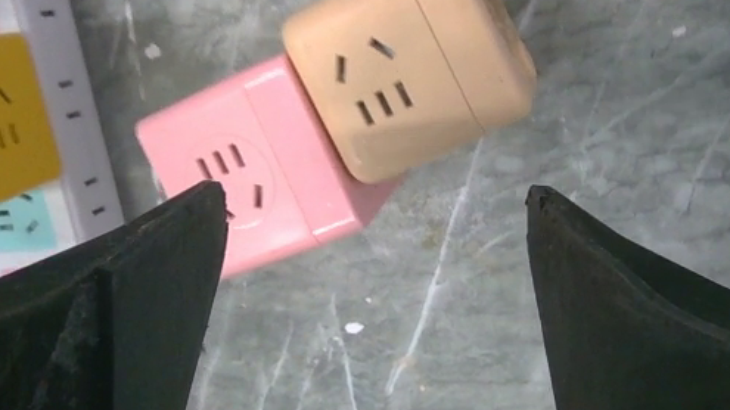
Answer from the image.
If a robot asked for the item further right, in the camera's view, chose wrongly, which did it take, the pink plug cube at [241, 137] or the white power strip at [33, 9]?

the white power strip

Suppose each object is pasted where the other one was. Is the white power strip now to the left or right of the pink plug cube at [241, 137]?

right

